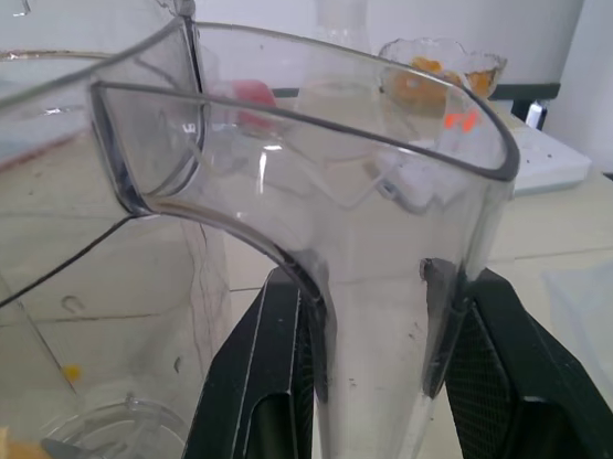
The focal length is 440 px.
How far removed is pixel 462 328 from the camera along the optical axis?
2.84 inches

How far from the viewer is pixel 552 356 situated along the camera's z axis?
64mm

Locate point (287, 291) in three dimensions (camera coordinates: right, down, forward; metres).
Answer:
(-0.003, 0.010, 0.073)

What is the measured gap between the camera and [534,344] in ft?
0.214

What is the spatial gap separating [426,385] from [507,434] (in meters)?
0.021

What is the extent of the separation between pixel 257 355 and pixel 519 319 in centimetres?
4.2

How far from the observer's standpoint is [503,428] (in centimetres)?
6.1

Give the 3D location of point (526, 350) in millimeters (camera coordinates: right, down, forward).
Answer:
(32, 18, 64)

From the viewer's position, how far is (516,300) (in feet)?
0.242

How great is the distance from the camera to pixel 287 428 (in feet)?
0.205

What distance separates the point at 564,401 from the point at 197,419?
0.163 feet

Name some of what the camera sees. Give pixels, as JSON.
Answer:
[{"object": "blades", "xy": [82, 458]}]

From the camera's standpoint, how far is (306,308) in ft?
0.239

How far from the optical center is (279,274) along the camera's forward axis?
76 mm

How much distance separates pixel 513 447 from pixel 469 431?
0.49 inches
